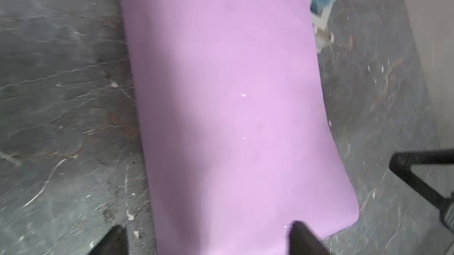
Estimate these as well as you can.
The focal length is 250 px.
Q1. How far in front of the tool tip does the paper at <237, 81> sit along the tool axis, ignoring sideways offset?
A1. 8.2 centimeters

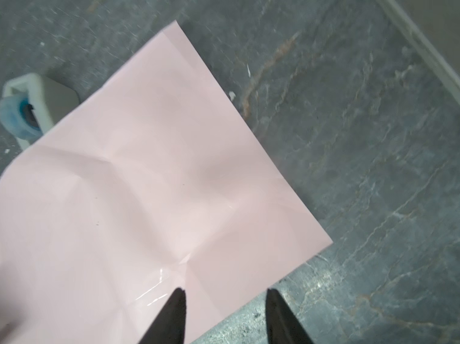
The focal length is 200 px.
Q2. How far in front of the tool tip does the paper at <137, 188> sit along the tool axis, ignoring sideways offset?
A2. 15.9 centimeters

